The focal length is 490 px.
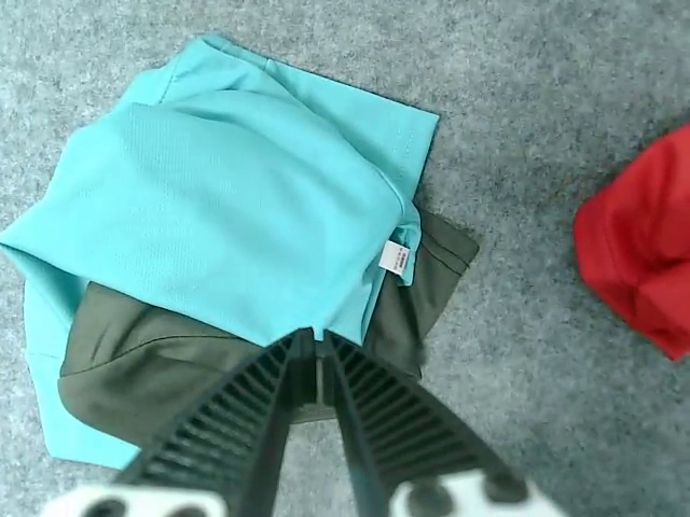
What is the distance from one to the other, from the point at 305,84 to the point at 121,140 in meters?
0.094

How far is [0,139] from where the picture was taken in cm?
26.7

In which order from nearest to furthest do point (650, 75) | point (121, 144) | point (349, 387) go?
1. point (349, 387)
2. point (121, 144)
3. point (650, 75)

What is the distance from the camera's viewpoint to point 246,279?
0.648ft

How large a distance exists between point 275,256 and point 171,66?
0.120 meters

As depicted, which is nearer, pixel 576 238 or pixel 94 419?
pixel 94 419

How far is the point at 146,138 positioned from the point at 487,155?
0.508 ft

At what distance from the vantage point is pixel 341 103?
0.785 feet

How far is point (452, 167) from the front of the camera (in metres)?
0.240

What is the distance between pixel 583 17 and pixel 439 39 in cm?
6.8

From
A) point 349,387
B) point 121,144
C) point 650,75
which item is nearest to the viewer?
point 349,387

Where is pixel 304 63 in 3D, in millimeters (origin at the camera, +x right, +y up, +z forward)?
(-20, 100, 247)

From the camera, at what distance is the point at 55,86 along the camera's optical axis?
26.3 cm

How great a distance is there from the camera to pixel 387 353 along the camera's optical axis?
0.228m

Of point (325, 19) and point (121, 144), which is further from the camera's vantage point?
point (325, 19)

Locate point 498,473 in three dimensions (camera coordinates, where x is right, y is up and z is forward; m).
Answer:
(0.025, -0.035, 0.079)

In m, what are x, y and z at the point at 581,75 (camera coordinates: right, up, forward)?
(0.113, 0.088, 0.233)

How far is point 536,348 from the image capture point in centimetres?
23.8

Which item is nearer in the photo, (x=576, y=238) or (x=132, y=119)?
(x=132, y=119)

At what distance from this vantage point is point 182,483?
0.079 meters

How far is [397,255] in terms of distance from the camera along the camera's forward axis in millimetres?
221

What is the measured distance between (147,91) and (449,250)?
0.172 m

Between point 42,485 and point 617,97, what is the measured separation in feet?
1.179
